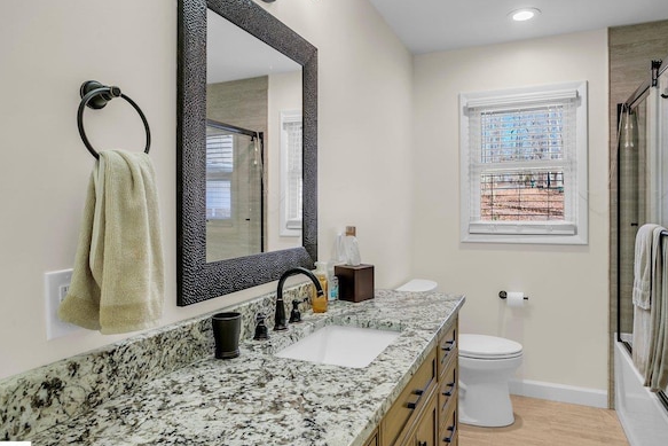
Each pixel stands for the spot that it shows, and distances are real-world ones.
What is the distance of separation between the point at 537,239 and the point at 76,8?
300cm

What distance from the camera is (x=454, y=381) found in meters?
2.00

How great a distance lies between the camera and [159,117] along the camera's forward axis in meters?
1.17

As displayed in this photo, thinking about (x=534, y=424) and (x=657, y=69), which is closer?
(x=657, y=69)

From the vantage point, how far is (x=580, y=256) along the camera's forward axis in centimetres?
306

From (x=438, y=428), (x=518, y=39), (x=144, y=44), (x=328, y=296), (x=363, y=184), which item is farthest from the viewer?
(x=518, y=39)

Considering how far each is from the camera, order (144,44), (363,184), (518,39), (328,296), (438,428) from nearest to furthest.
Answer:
(144,44) < (438,428) < (328,296) < (363,184) < (518,39)

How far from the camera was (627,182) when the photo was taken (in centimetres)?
281

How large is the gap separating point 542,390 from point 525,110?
1952mm

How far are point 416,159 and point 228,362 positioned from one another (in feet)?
8.58

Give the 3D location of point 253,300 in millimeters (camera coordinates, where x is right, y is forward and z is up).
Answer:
(-261, 1491, -253)

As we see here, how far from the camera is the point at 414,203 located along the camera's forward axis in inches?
138

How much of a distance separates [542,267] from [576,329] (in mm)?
464

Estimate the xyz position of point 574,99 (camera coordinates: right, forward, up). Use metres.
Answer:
(1.62, 3.03, 0.84)

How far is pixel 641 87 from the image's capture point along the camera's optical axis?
2486 millimetres

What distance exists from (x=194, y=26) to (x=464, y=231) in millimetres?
2564

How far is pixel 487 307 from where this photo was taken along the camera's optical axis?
3.30m

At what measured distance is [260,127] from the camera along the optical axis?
1.57 m

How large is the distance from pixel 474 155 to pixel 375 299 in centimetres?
174

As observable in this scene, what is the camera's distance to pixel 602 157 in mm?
2977

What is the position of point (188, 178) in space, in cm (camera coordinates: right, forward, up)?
(-40, 125, 12)

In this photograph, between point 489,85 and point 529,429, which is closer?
point 529,429

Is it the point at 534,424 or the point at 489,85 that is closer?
the point at 534,424
